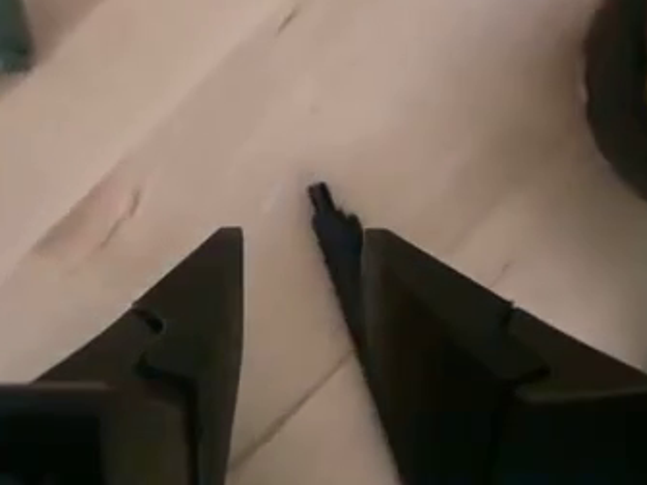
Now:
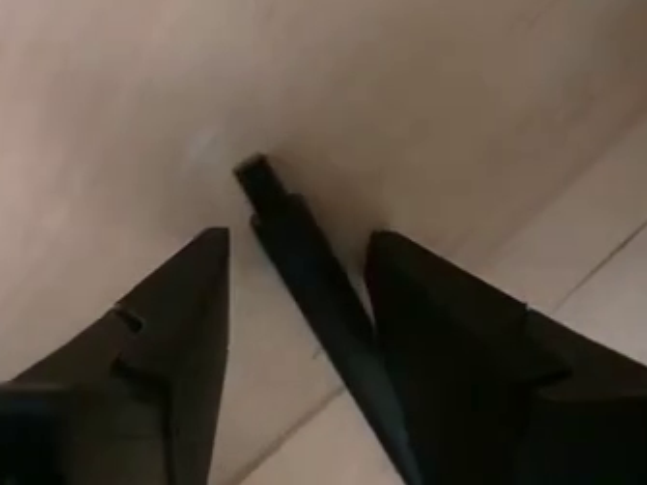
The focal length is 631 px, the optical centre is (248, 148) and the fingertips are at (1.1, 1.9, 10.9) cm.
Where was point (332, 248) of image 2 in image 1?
[359, 232]
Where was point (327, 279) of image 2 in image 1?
[351, 254]
